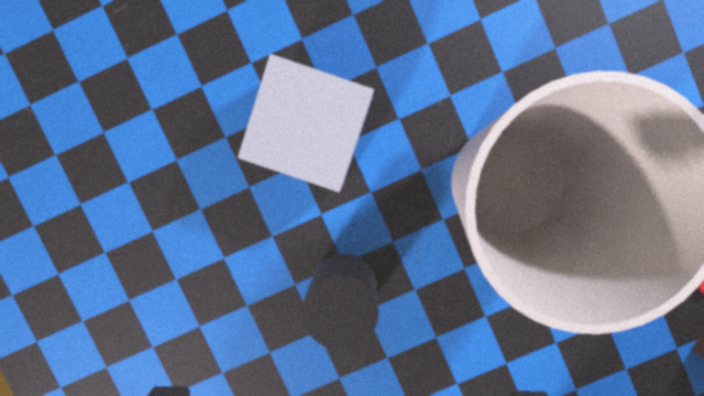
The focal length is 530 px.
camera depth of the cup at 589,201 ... 24 cm
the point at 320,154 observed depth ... 23 cm
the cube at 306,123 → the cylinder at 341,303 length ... 8 cm
